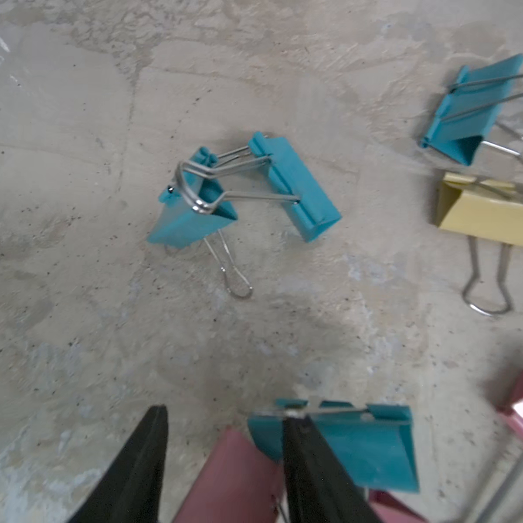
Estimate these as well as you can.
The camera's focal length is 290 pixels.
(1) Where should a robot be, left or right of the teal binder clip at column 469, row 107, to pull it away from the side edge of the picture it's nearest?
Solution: left
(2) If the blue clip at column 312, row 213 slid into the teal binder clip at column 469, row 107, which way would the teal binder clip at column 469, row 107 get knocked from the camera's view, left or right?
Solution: right
